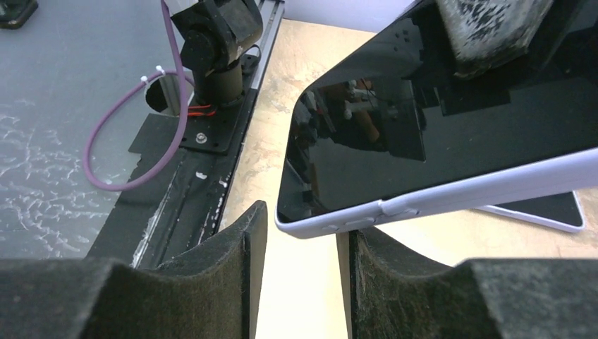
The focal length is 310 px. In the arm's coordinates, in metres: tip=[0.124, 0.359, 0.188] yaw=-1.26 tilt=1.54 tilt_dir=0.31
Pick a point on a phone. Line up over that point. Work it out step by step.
Phone: at (418, 143)
Where the gripper would land: (301, 205)
Gap right in the image ≈ 0.026 m
Gap up in the image ≈ -0.022 m (measured in the arm's xy plane; from this camera angle, the point appears above the landing spot)
Image right, in the arm's axes = (cos(yaw), sin(yaw)) = (cos(-1.26), sin(-1.26)) = (0.306, -0.952)
Image up, in the arm's axes = (-sin(yaw), cos(yaw)) = (0.952, 0.306)
Move = gap right × image right + gap up × image up = 0.026 × (0.306, -0.952) + (-0.022) × (0.952, 0.306) = (-0.013, -0.031) m
Target = tip + move = (0.124, 0.359) + (-0.013, -0.031) = (0.111, 0.328) m
Distance to move = √((-0.013)² + (-0.031)²) = 0.034 m
Lined up before the move (within 0.02 m)? 0.034 ≥ 0.02, so no
